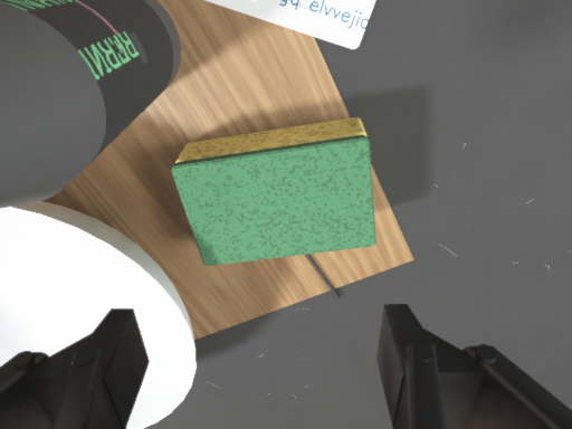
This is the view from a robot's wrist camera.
* **further back: the bowl at (x=82, y=288) or the bottle at (x=74, y=85):** The bowl
* **further back: the hex key at (x=322, y=275) or the sponge at (x=278, y=192):** The hex key
* **further back: the spot at pixel (x=365, y=86) or the spot at pixel (x=30, y=112):** The spot at pixel (x=365, y=86)
* **further back: the spot at pixel (x=382, y=68) or the spot at pixel (x=36, y=193):** The spot at pixel (x=382, y=68)
* **further back: the spot at pixel (x=58, y=345) or the spot at pixel (x=340, y=171):** The spot at pixel (x=58, y=345)
* **distance from camera to the spot at pixel (x=409, y=276):** 27.8 centimetres
* **range the spot at pixel (x=365, y=86) to the bowl at (x=82, y=288):** 22.7 centimetres
